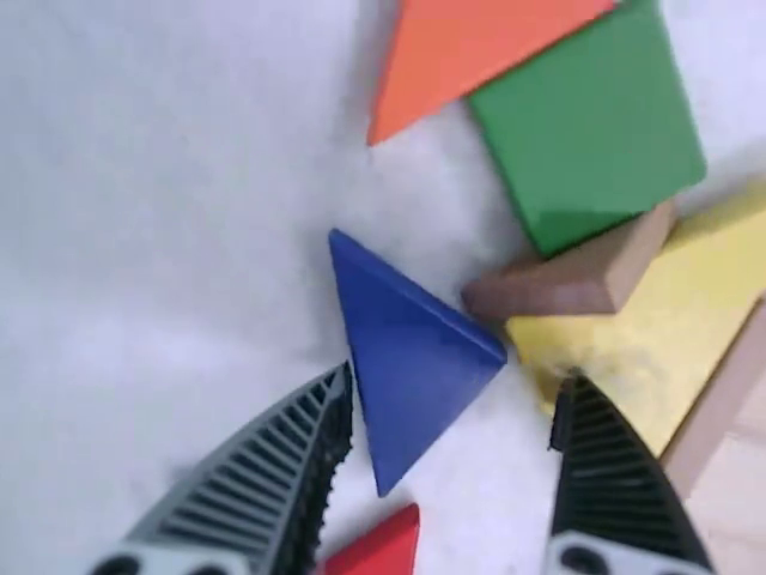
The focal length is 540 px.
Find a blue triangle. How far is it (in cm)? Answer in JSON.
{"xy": [412, 353], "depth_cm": 11.2}
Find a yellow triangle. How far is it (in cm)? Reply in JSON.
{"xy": [660, 340], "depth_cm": 10.9}
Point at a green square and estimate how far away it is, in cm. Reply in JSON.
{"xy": [585, 131], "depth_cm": 9.4}
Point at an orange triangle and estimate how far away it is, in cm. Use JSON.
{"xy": [479, 47], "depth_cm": 8.7}
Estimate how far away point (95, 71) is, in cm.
9.7
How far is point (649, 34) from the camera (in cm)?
8.7
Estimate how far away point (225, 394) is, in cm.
12.6
